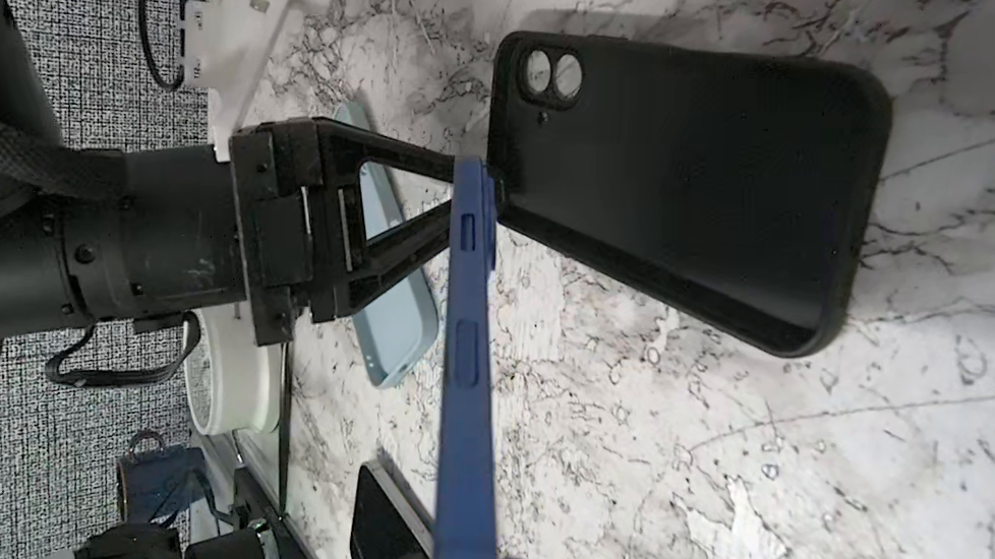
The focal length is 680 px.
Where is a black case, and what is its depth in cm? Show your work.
Pixel: (702, 172)
Opposite edges: (664, 299), (698, 51)
Apparent size = sqrt((698 - 664)^2 + (299 - 51)^2) = 250 px
True size: about 7.3 cm
Distance = focal length * true size / apparent size = 680 * 7.3 / 250 = 19.9 cm
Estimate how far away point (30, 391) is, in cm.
72.1
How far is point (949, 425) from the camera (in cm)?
15.8
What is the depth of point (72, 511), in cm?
76.1
